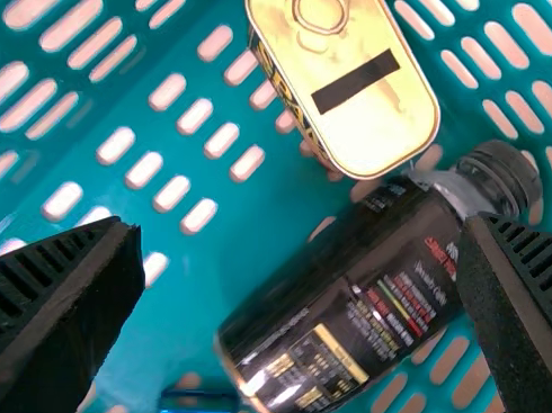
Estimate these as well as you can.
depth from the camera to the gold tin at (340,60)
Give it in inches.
7.6 in
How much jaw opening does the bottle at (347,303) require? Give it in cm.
6.8 cm
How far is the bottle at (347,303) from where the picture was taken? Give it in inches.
7.1 in
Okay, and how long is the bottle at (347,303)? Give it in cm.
16.3 cm
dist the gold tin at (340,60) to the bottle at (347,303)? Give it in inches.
4.1 in
